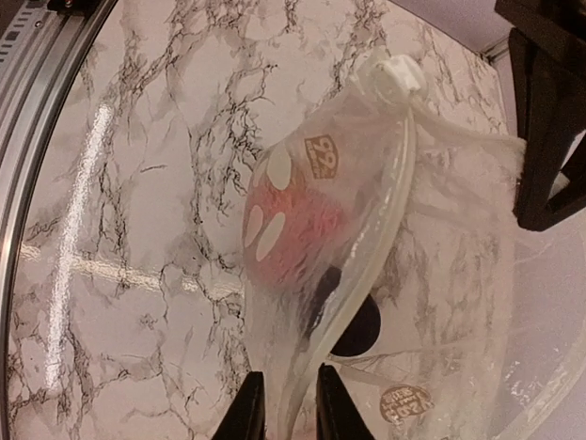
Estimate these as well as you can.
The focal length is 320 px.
Please report the distance between the lens and the surface at (241, 89). Give it in mm. No need to be exact.
346 mm
Measure how far the surface at (348, 432) and the surface at (69, 219) are from each other. Give it in mm. No need to be exact.
308 mm
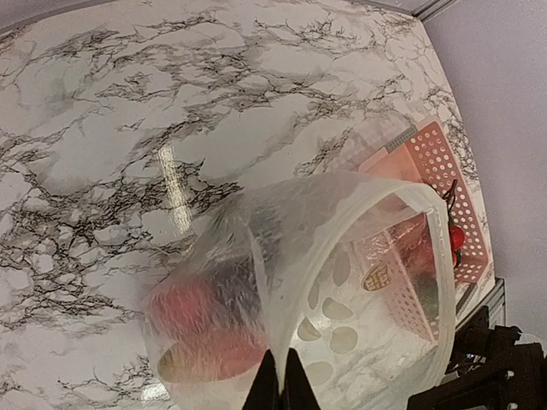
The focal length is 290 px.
Please report the distance between the lens and the surface at (379, 53). Give it in mm. No need to be exact.
471 mm
Measure how far the surface at (167, 218) and the surface at (78, 287) are from each other. Give it in mm. No need to be exact.
135 mm
